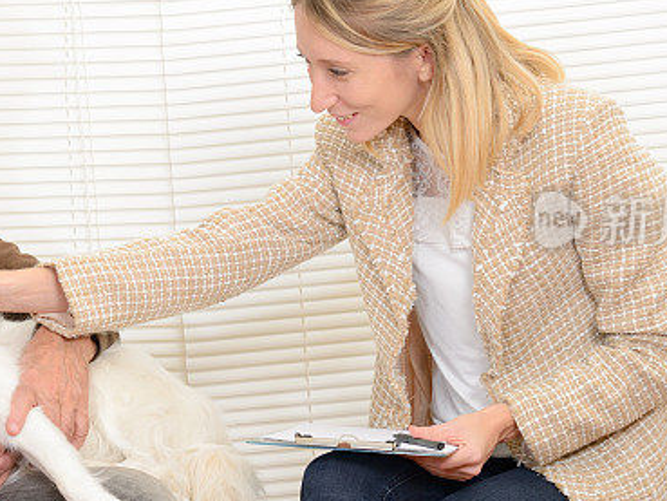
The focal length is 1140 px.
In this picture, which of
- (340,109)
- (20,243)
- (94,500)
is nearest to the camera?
(94,500)

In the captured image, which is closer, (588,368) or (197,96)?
(588,368)

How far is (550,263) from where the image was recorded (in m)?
1.78

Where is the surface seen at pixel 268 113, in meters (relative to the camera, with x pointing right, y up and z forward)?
(-0.15, 0.31, 2.58)

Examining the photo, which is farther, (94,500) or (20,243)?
(20,243)

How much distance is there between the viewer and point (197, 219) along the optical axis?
259cm

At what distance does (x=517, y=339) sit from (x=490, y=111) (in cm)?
35

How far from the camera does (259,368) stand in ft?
8.57

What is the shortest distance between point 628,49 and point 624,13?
0.08 metres

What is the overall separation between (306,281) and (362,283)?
73cm

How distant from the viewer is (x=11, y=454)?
1627 mm

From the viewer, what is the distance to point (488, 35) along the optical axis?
70.3 inches

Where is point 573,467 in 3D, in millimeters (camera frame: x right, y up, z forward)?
(345, -313, 1706)

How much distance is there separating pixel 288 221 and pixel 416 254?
235mm

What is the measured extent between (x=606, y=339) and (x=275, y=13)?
117cm

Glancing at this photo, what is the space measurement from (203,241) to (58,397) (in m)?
0.36

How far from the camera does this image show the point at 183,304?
1.87 meters

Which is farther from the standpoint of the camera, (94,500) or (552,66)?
(552,66)

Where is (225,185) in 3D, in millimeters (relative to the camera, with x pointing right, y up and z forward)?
(-247, 148, 2587)

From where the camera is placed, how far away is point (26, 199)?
253cm

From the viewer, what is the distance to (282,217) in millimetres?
1956

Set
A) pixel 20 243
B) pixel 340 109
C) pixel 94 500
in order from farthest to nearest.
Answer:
pixel 20 243 > pixel 340 109 > pixel 94 500

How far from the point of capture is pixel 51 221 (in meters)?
2.54
